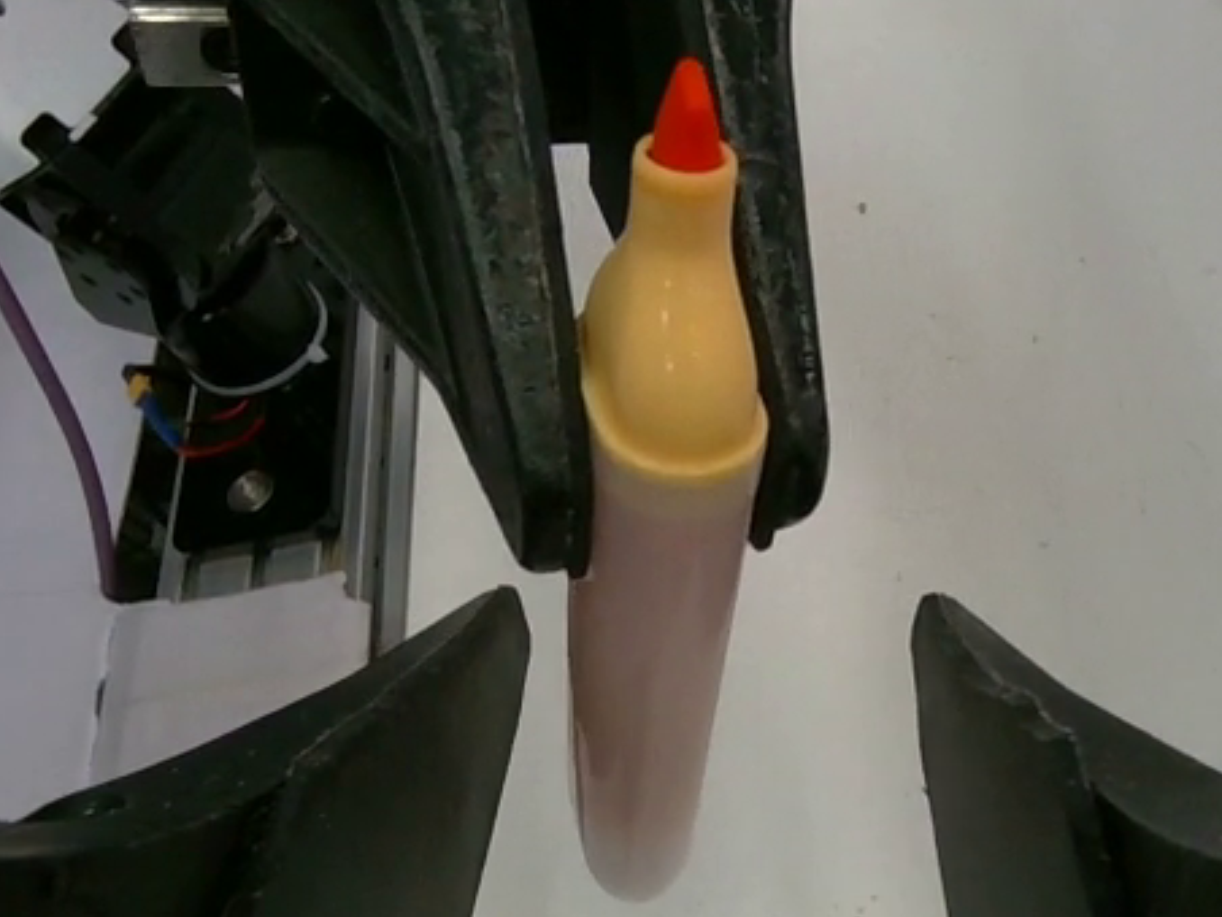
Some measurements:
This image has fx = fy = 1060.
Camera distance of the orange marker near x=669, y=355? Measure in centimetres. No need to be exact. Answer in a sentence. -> The depth of the orange marker near x=669, y=355 is 8 centimetres.
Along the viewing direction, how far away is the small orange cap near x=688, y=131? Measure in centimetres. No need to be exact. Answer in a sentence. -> Relative to the camera, the small orange cap near x=688, y=131 sits at a depth of 7 centimetres.
